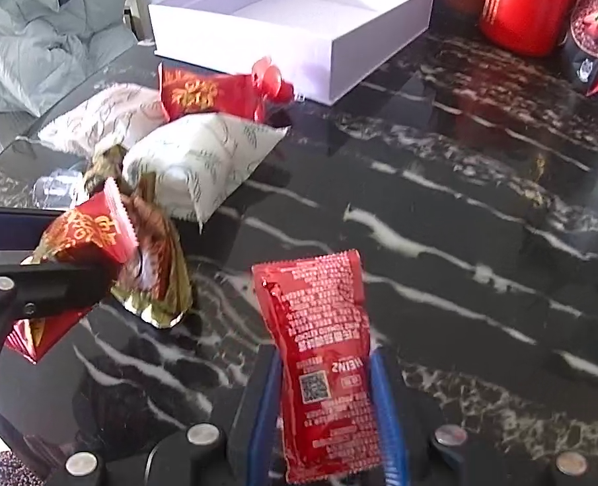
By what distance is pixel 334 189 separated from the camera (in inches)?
10.23

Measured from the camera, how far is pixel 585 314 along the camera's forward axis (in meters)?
0.20

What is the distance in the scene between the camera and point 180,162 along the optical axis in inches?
8.25

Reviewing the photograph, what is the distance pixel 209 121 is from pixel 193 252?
0.08 m

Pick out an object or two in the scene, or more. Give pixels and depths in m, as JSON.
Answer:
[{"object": "red ketchup sachet", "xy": [322, 356], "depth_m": 0.117}]

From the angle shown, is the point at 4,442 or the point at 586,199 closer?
the point at 4,442

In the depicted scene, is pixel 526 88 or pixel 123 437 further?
pixel 526 88

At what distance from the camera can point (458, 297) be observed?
20.8 centimetres

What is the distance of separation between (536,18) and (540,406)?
41.5 cm

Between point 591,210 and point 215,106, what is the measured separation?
11.28 inches

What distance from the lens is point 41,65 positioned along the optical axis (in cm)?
62.9

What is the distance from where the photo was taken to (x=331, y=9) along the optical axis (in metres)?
0.45

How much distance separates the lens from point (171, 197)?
0.692 feet

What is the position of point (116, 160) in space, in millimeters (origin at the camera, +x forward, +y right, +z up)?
(203, -100, 45)

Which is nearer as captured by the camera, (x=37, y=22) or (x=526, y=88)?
(x=526, y=88)

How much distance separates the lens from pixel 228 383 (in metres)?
0.18

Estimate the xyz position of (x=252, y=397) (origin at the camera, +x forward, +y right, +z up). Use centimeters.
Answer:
(8.9, -1.1, -3.6)

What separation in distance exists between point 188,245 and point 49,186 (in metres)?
0.12
